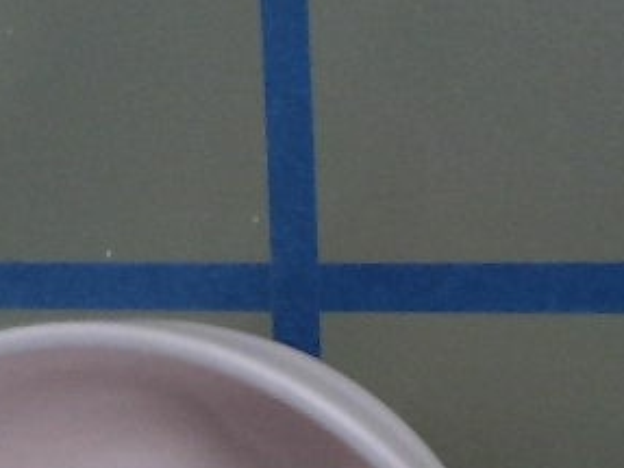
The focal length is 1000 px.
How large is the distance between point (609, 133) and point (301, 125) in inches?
2.39

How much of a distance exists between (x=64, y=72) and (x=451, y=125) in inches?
3.19

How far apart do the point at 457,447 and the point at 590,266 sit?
44 mm

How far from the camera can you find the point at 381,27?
0.194 metres

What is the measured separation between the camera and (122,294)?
214 millimetres

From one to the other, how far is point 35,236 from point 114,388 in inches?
1.69

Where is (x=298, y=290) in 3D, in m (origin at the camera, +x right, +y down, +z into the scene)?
(-0.002, 0.011, 0.204)

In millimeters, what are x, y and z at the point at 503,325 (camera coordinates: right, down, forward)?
(37, 18, 194)

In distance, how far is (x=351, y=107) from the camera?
0.198m

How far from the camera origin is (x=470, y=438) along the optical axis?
19.8cm

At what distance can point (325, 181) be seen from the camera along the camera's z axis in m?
0.201

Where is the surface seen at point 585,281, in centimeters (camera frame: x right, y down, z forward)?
(5.2, 0.9, 18.9)

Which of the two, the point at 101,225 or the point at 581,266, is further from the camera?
the point at 101,225

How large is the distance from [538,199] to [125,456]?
93 millimetres

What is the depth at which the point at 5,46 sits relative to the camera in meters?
0.215

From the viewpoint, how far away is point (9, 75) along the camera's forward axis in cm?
21.5

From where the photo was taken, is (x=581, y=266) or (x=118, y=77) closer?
(x=581, y=266)

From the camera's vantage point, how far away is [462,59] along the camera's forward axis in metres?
0.191

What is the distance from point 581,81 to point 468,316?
0.051 meters

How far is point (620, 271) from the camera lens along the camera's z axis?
0.614ft

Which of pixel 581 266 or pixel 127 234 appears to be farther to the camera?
pixel 127 234
